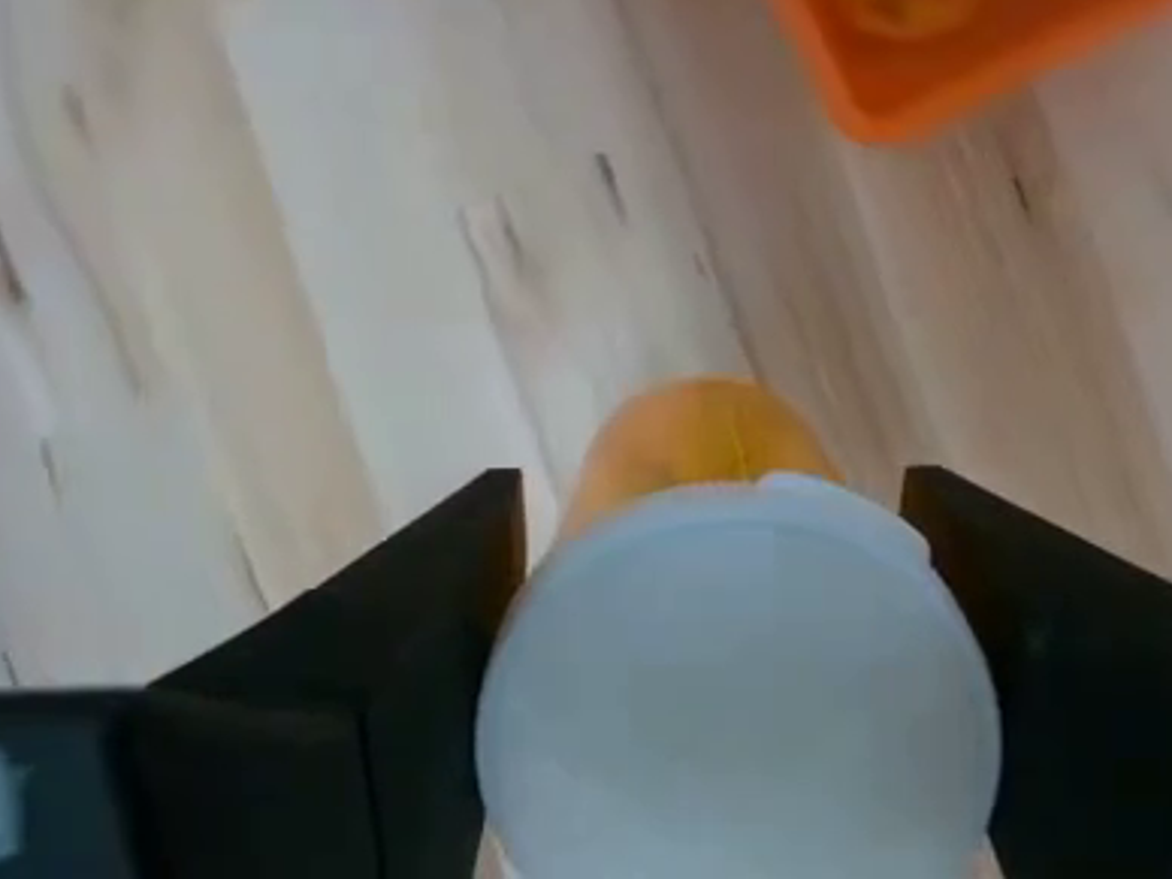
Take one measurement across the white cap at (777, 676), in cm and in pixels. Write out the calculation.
Physical span ~ 4.1 cm
Edges: (487, 676), (986, 676)
Span in pixels = 986 - 487 = 499 px
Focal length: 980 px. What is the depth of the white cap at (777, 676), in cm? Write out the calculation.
Distance from the camera = focal length * physical span / span in pixels = 980 * 4.1 / 499 = 8.1 cm
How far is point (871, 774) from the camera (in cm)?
8.2
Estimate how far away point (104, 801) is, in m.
0.037
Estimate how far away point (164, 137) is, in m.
0.249
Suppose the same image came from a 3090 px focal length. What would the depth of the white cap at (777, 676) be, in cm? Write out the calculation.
Distance from the camera = focal length * physical span / span in pixels = 3090 * 4.1 / 499 = 25.4 cm
